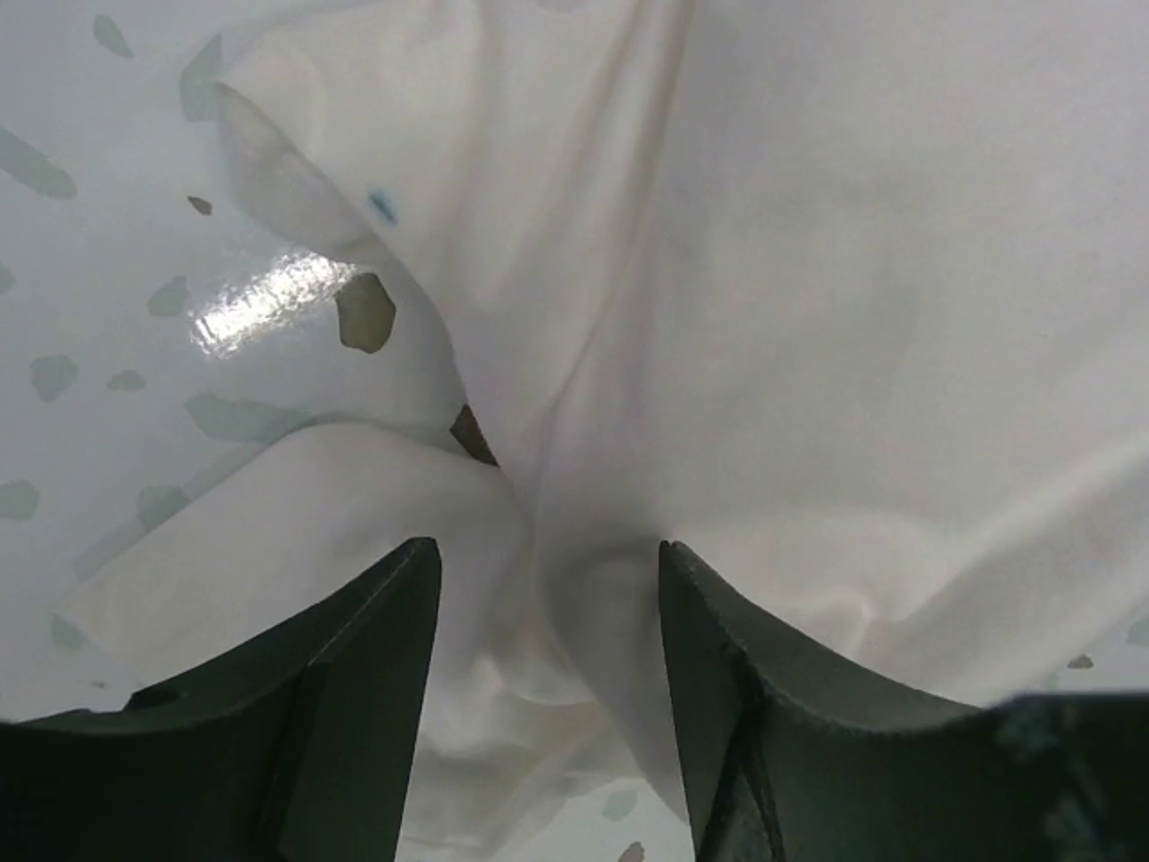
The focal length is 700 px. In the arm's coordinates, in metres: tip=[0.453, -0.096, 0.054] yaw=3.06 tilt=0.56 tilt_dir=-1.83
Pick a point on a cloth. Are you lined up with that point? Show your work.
Cloth: pixel (783, 277)
Spot straight below the gripper: (543, 528)
Gap right in the image ≈ 0.053 m
Gap up in the image ≈ 0.056 m
Image right, in the arm's axes = (cos(yaw), sin(yaw)) = (cos(3.06), sin(3.06)) = (-0.997, 0.082)
Image up, in the arm's axes = (-sin(yaw), cos(yaw)) = (-0.082, -0.997)
Move = gap right × image right + gap up × image up = 0.053 × (-0.997, 0.082) + 0.056 × (-0.082, -0.997) = (-0.057, -0.051) m
Goal = tip + move = (0.453, -0.096) + (-0.057, -0.051) = (0.396, -0.147) m
Length of the move = √((-0.057)² + (-0.051)²) = 0.076 m
Lined up (within 0.02 m)? 0.076 ≥ 0.02, so no
